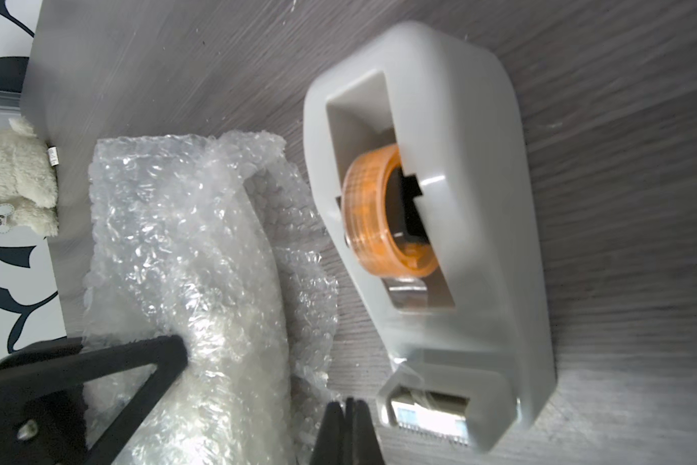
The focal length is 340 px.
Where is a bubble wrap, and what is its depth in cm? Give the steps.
Pixel: (210, 237)
Edge pixels: (82, 329), (336, 326)
Size in the image = √((336 - 82)² + (329 - 326)²) = 254 px
Real size ≈ 12.6 cm
Depth = focal length · real size / size in the image = 340 · 12.6 / 254 = 16.9 cm
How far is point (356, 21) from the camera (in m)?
0.151
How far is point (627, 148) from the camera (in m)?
0.097
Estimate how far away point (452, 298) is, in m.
0.102
